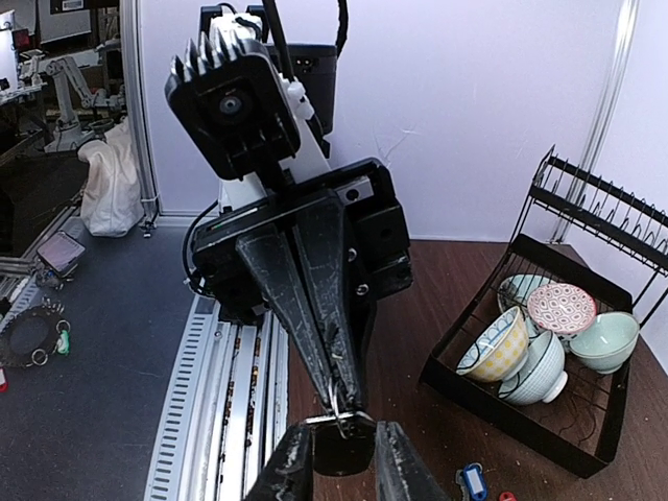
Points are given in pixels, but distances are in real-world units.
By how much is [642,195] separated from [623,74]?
0.949 feet

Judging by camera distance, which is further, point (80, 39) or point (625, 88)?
point (80, 39)

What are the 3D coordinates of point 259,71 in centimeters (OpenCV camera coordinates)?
(-2.4, -5.5, 9.9)

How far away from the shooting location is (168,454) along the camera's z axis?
1.084 feet

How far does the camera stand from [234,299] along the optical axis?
0.17 meters

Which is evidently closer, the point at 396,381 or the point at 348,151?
the point at 396,381

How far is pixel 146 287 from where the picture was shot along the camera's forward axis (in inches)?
21.39

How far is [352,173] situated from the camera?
0.17 meters

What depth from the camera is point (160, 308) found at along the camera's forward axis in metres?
0.51

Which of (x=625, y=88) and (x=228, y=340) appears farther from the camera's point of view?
(x=625, y=88)

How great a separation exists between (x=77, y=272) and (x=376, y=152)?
636mm

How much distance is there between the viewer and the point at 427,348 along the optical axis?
19.91 inches

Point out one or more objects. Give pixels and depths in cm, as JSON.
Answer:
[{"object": "blue-tagged key", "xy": [473, 484], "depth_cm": 32.8}, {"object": "black-tagged key", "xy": [339, 451], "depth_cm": 10.6}]

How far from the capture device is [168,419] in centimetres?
36.8

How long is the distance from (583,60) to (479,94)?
0.29m

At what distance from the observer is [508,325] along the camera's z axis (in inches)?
17.86

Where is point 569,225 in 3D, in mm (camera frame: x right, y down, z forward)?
(607, -57, 796)

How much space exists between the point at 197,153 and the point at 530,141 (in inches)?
28.30
